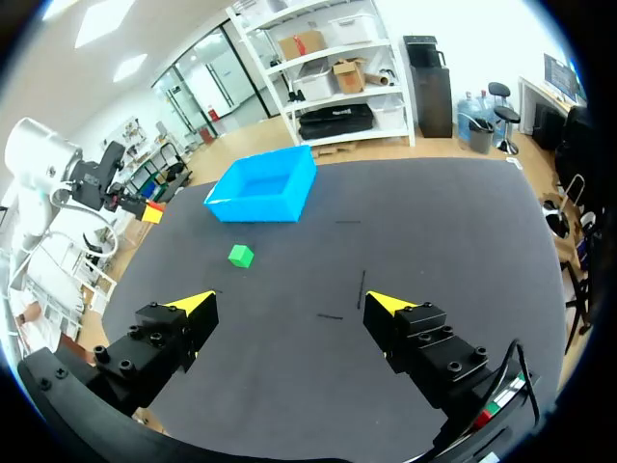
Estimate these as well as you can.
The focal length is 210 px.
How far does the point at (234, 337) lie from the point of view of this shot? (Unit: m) 0.277 metres.
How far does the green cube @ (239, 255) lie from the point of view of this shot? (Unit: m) 0.353 metres.
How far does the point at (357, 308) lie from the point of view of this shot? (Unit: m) 0.245 metres.
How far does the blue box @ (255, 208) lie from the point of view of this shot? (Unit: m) 0.394 metres.
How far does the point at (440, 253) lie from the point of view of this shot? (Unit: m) 0.240 metres.
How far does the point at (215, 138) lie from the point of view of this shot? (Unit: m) 3.919 metres.
